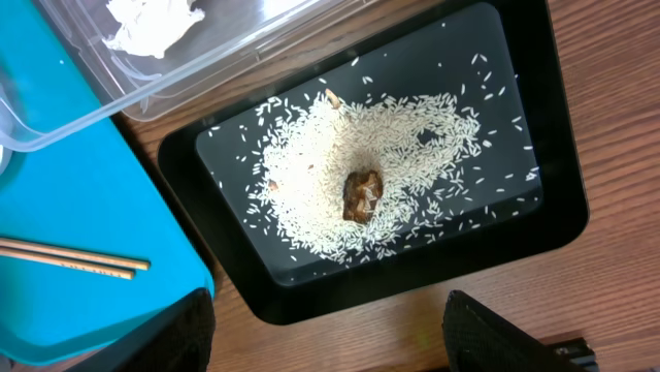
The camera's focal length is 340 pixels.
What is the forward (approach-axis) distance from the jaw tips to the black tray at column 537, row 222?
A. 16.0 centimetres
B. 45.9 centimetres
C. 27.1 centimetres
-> A
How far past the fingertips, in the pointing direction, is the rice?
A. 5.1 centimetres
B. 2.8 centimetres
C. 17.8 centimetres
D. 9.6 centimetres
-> C
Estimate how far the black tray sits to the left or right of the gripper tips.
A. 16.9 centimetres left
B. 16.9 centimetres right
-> B
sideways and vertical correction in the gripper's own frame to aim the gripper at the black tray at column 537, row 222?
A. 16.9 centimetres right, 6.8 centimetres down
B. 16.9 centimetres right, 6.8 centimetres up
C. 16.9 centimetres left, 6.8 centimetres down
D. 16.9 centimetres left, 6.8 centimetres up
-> A
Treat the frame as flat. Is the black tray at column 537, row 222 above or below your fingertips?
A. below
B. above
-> B
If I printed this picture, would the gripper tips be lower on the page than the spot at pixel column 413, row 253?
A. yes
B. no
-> A
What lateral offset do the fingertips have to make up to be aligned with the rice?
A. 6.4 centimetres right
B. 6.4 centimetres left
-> A
